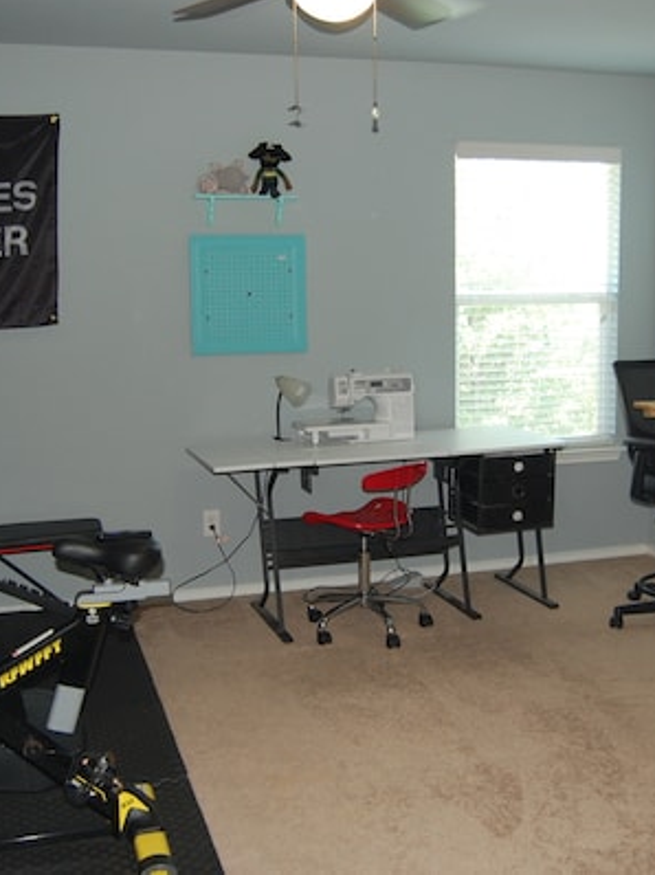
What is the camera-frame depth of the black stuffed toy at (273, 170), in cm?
429.7
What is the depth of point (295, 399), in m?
4.277
